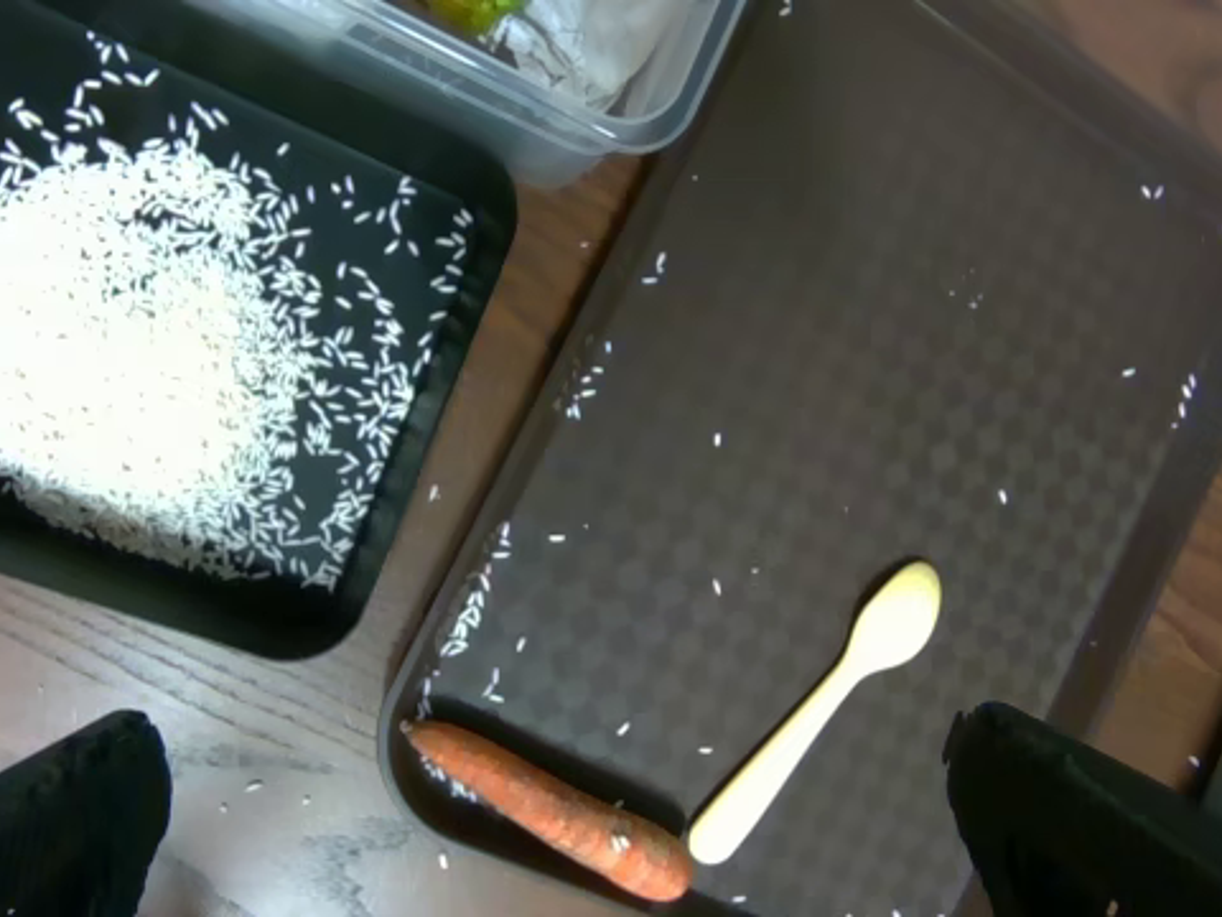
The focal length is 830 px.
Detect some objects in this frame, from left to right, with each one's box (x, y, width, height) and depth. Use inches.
clear plastic container: [188, 0, 560, 188], 10.2 in
orange carrot: [405, 723, 287, 179], 12.8 in
yellow spoon: [687, 560, 255, 306], 14.2 in

